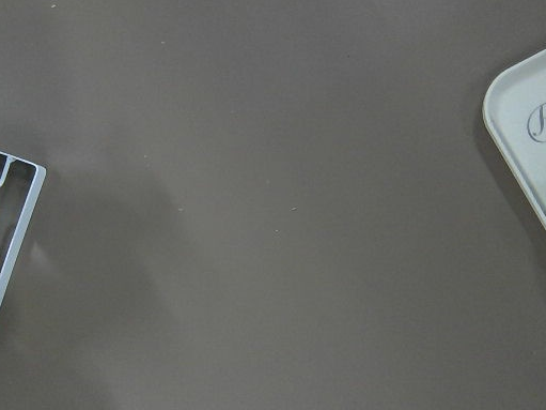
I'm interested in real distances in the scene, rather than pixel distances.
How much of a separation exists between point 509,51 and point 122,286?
0.35m

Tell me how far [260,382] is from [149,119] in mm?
225

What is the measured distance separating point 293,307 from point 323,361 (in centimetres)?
4.6

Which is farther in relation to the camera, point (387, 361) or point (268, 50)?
point (268, 50)

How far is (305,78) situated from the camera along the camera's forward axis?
15.77 inches

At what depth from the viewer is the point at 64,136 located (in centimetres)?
39.9

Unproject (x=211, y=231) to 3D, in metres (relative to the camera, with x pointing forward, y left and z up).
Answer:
(0.389, 0.049, -0.021)

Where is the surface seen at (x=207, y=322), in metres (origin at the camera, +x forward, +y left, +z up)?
(0.382, 0.051, -0.092)

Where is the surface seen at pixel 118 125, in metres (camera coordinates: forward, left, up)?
(0.399, 0.125, 0.064)

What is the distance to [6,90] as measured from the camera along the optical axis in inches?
15.92

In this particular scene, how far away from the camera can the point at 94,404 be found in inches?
14.83

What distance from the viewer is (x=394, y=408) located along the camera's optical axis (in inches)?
14.68

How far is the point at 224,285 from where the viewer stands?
385 mm

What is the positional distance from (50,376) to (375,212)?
0.29m

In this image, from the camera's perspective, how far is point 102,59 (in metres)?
0.41

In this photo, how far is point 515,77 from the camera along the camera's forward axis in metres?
0.39

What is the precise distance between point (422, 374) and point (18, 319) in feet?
1.04

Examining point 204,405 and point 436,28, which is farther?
point 436,28

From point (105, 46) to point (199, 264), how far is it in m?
0.20

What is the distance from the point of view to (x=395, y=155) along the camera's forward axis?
1.289ft
